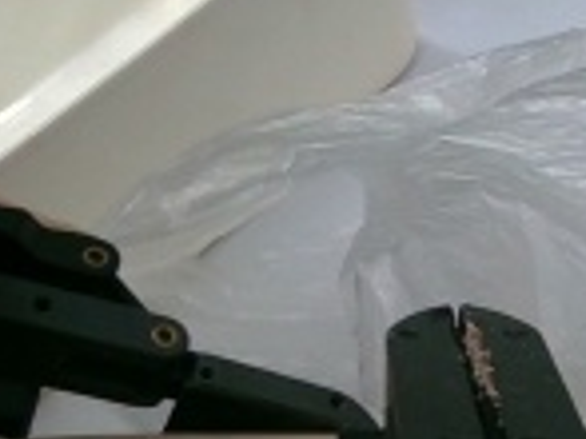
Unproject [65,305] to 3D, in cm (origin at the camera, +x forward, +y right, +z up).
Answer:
(16.8, -4.3, -1.7)

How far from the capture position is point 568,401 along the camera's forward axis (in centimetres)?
8.2

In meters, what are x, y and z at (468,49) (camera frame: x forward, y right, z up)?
(0.378, 0.077, 0.073)

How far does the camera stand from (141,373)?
172 mm

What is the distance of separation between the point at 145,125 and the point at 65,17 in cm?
21.3

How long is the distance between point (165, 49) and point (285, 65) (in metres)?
0.054

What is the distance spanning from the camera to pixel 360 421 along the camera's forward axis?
0.577 feet

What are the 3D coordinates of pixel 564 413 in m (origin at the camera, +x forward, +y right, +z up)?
(0.080, 0.026, -0.019)

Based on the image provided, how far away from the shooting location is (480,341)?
0.327 ft

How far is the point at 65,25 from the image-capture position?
477 millimetres

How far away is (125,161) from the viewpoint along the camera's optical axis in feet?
0.955

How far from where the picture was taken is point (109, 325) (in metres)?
0.169

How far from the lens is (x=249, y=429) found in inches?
6.91

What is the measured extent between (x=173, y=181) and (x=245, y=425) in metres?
0.147

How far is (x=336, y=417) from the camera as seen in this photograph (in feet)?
0.568

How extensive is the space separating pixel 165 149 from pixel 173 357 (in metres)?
0.140
